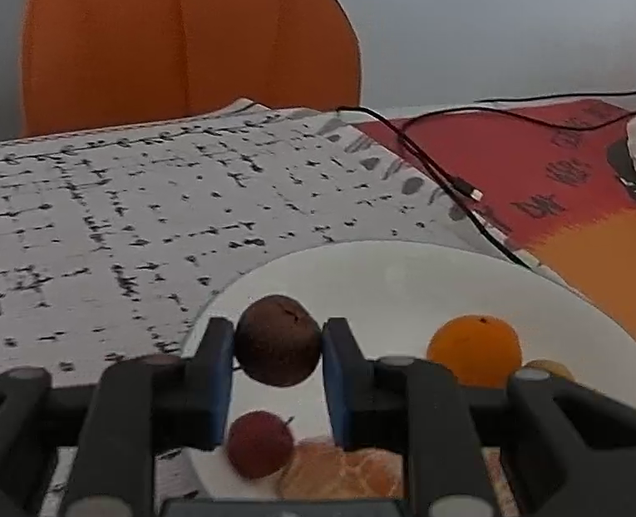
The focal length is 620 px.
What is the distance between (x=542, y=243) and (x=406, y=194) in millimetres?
106

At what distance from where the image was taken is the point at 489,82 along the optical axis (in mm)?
997

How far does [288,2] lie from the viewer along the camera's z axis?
0.794m

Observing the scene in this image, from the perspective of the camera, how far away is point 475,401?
101 millimetres

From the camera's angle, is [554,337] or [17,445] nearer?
[17,445]

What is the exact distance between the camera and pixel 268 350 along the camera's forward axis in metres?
0.140

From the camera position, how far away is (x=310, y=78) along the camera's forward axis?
0.806 m

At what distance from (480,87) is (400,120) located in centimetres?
48.8

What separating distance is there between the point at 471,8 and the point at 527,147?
51.1 centimetres

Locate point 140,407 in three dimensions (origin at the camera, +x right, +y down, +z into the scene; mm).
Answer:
(-25, 22, 86)

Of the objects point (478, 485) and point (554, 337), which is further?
point (554, 337)

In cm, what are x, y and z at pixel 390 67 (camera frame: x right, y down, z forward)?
(14.8, -38.0, 119.6)

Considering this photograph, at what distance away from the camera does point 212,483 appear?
18.1cm

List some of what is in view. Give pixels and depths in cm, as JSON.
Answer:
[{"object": "whole orange", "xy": [475, 348], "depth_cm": 25.5}, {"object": "red lychee", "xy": [258, 445], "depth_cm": 20.9}, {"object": "dark brown round fruit", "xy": [278, 340], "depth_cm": 14.0}, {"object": "white plate", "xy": [371, 287], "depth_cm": 29.9}, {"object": "orange chair", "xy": [187, 22], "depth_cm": 74.8}]

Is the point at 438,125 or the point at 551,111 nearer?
the point at 438,125

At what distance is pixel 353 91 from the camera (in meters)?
0.837

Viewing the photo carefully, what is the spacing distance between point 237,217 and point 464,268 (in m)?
0.149

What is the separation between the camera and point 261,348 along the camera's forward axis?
0.140 m
